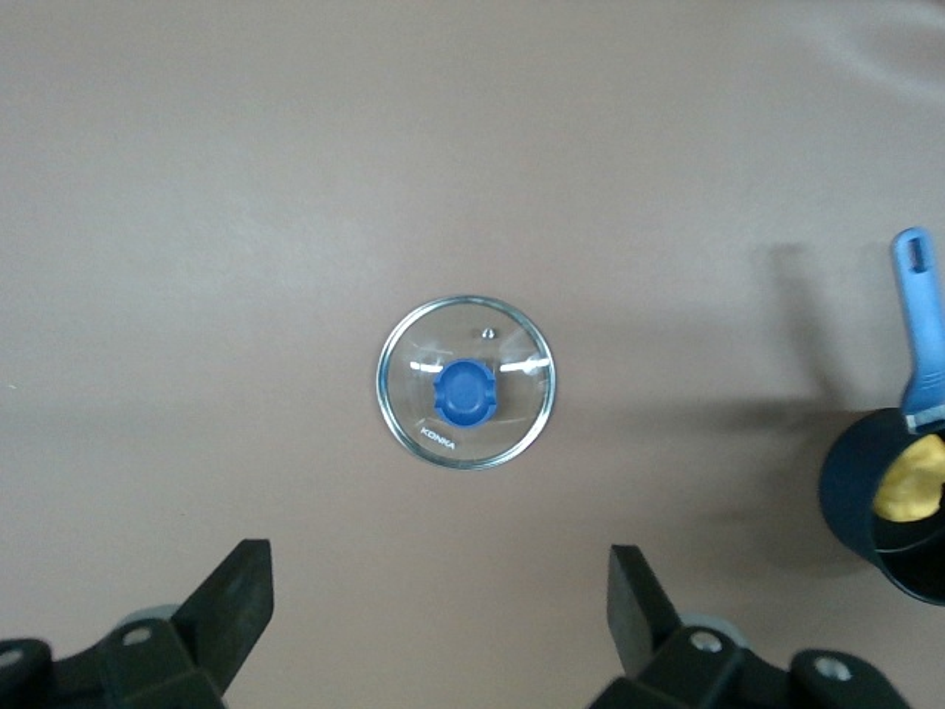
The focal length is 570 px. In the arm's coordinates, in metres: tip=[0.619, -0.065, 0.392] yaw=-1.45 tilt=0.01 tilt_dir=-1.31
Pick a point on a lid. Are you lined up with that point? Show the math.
Lid: at (468, 383)
Where the gripper would land: (460, 398)
Offset right in the image ≈ 0.008 m
Offset up in the image ≈ 0.013 m
Image right, in the arm's axes = (cos(yaw), sin(yaw)) = (cos(-1.45), sin(-1.45)) = (0.121, -0.993)
Image up, in the arm's axes = (-sin(yaw), cos(yaw)) = (0.993, 0.121)
Move = offset right × image right + offset up × image up = 0.008 × (0.121, -0.993) + 0.013 × (0.993, 0.121) = (0.014, -0.006) m
Goal = tip + move = (0.619, -0.065) + (0.014, -0.006) = (0.633, -0.071) m
Distance to move = √(0.014² + (-0.006)²) = 0.015 m
Lined up (within 0.02 m)? 0.015 < 0.02, so yes
